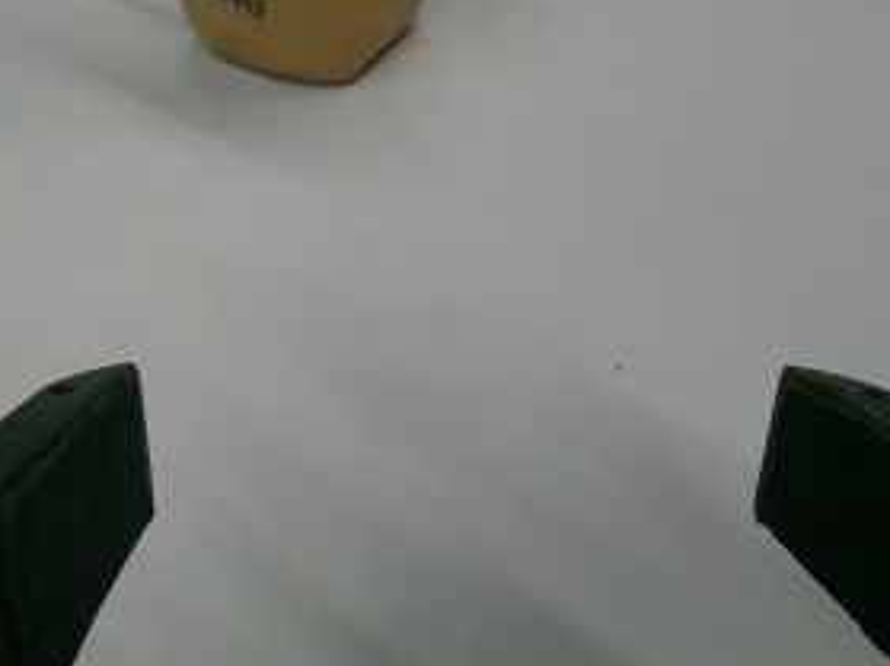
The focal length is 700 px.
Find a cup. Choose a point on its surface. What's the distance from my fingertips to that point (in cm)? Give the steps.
Where the fingertips would meet: at (446, 409), depth: about 11.2 cm
Cup: at (298, 27), depth: about 21.2 cm
Forward = object depth - fingertip depth = 21.2 - 11.2 = 10.0 cm
Right of the fingertips: about -3.7 cm
Down from the fingertips: about -11.2 cm
Straight-line distance = sqrt(forward^2 + right^2 + down^2) = sqrt(10.0^2 + (-3.7)^2 + (-11.2)^2) = 15.5 cm
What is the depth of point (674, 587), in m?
0.131
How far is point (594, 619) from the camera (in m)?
0.129
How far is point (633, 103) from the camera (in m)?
0.217
